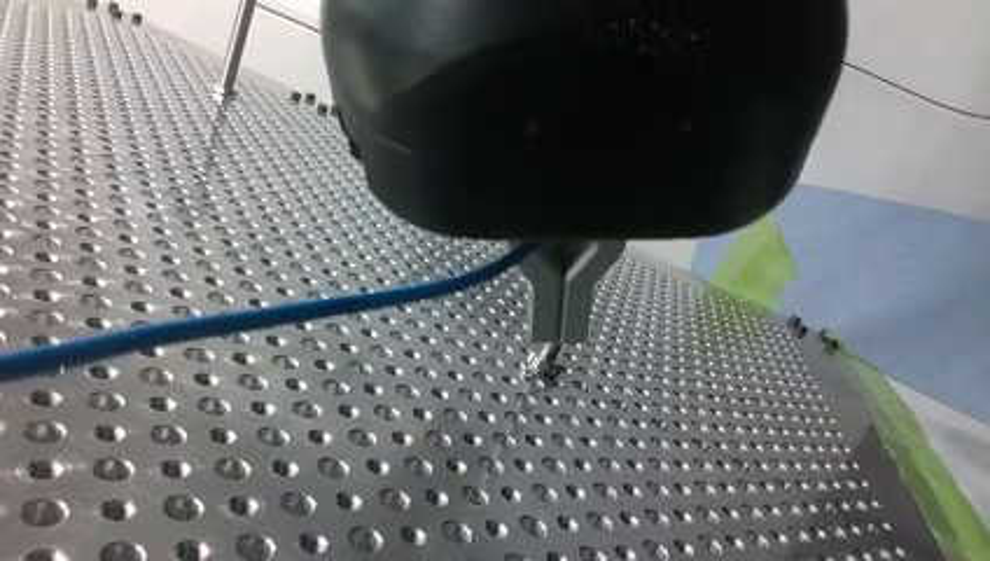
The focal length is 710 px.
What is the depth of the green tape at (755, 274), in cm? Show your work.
True size ≈ 6.8 cm
Edges: (732, 245), (793, 279)
Apparent size = sqrt((793 - 732)^2 + (279 - 245)^2) = 70 px
Depth = focal length * true size / apparent size = 710 * 6.8 / 70 = 69.0 cm
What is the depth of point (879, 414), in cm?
49.5
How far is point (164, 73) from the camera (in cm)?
57.5
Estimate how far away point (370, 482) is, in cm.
20.5
